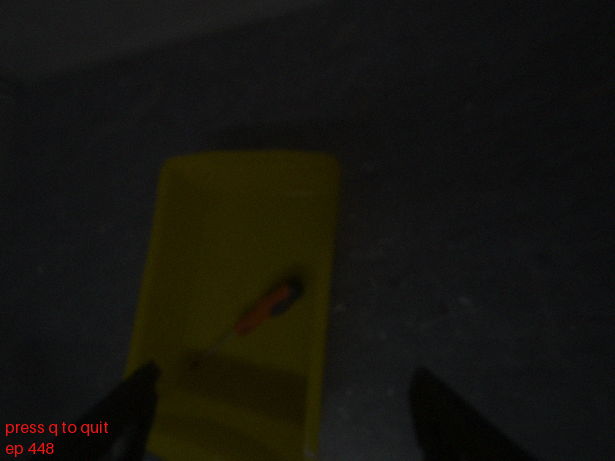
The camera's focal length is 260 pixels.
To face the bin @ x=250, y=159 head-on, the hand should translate 3.3 cm left and 3.2 cm up.
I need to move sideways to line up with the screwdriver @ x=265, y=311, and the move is 2.0 cm left.
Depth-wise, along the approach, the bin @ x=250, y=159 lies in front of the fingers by 18.1 cm.
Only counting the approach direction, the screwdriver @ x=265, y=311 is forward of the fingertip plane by 13.8 cm.
